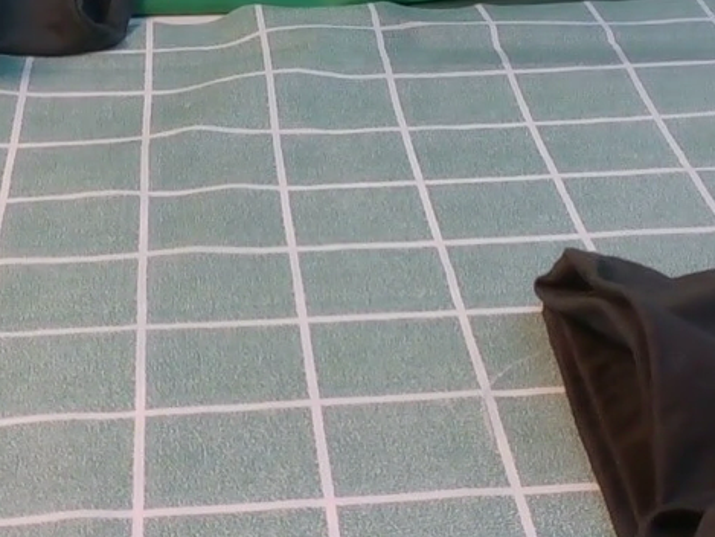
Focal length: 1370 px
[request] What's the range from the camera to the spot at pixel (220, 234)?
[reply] 17.7 inches
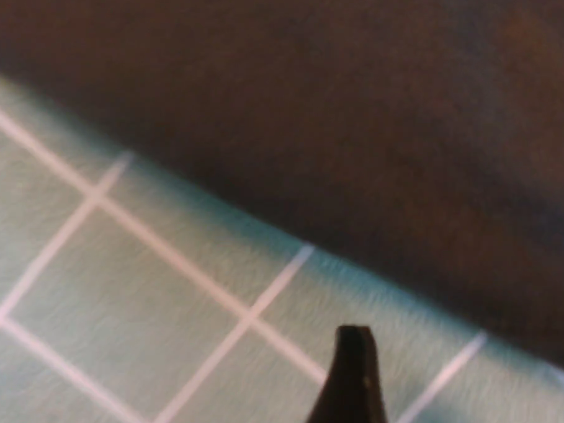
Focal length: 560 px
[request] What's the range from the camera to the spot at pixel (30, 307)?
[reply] 5.9 inches
